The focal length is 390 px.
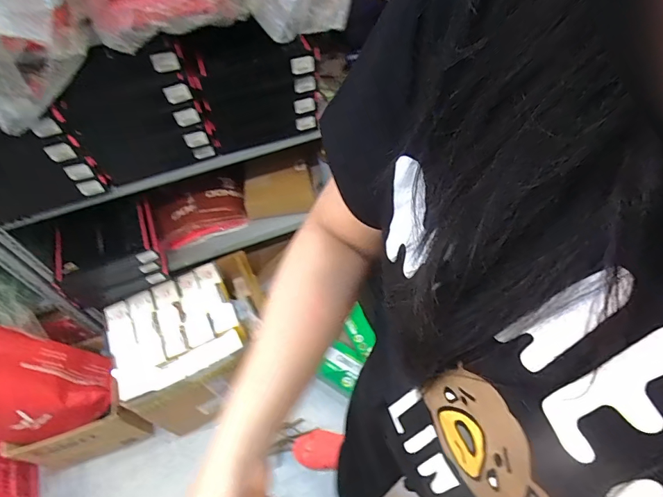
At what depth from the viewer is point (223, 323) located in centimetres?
106.7

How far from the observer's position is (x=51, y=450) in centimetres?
109.5

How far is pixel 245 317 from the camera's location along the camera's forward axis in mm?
1190

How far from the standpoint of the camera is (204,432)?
1283 millimetres

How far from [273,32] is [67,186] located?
1.749 feet

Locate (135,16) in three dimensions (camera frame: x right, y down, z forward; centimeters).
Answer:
(-30.6, -36.1, 60.6)

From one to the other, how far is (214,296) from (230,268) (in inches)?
6.61

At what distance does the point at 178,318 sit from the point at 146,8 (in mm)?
752

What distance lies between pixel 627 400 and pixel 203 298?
106.9cm

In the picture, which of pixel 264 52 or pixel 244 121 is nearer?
pixel 264 52

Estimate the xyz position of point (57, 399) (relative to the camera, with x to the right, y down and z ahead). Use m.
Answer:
(-0.747, 0.410, 1.062)

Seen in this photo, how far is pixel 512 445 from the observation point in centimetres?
22.1

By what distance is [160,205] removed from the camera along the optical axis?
1.159m

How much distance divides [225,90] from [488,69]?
708 millimetres

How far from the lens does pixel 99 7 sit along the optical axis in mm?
593

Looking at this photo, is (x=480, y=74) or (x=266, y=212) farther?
(x=266, y=212)

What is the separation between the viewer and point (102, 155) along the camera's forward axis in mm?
799

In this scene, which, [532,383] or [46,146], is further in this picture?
[46,146]

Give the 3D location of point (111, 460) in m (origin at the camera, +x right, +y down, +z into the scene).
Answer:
(-0.701, 0.674, 1.240)

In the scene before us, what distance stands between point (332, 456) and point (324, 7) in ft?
3.849

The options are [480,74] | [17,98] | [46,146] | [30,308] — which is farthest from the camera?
[30,308]

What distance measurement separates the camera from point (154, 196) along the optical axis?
112.8 cm

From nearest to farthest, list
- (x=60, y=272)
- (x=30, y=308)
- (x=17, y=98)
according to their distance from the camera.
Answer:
(x=17, y=98)
(x=60, y=272)
(x=30, y=308)
